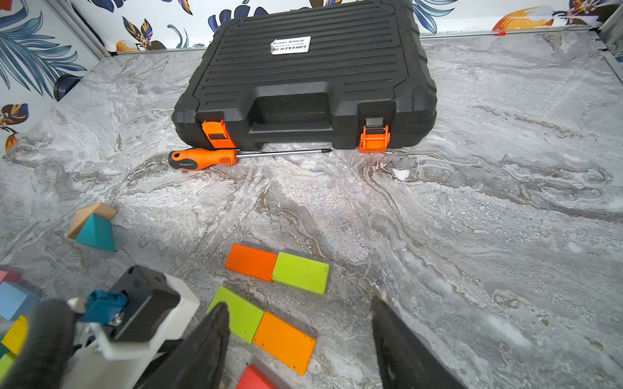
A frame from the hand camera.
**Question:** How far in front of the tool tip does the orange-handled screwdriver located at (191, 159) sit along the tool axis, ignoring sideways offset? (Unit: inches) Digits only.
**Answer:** 10.1

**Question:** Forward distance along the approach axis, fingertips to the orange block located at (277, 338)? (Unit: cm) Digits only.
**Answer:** 6.9

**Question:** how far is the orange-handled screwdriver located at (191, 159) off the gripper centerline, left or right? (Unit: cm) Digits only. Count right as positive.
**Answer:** -17.2

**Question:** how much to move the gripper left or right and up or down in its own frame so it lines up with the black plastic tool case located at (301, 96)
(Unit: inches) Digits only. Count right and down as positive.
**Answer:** [-0.1, -2.4]

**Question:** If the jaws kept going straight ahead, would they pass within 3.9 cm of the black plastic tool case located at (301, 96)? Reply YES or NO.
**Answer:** NO

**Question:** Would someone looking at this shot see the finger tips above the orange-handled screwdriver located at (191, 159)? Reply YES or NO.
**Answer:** NO

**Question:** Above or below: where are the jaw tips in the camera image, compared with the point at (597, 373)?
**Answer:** above

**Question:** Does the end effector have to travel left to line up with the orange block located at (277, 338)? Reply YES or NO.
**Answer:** YES

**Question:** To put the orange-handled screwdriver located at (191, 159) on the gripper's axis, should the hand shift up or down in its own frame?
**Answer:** down

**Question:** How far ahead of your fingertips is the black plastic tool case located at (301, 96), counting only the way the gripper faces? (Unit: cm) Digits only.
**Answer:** 26.7

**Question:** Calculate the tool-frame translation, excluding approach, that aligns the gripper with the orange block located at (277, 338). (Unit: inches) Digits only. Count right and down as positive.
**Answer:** [-1.0, 5.2]

